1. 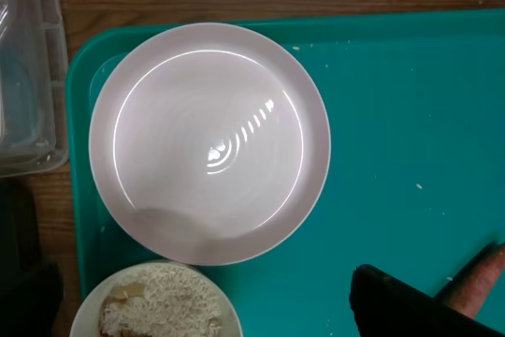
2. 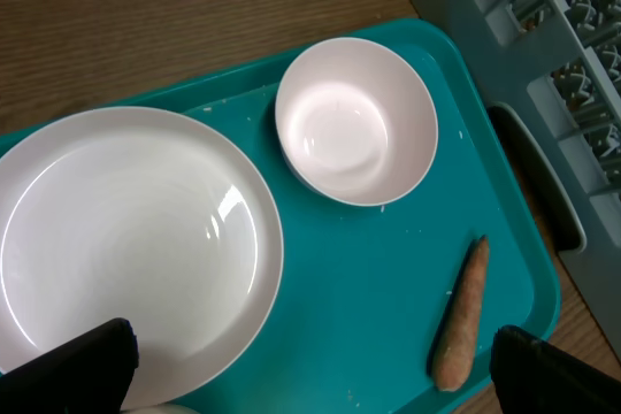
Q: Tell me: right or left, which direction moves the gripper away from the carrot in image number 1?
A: Left.
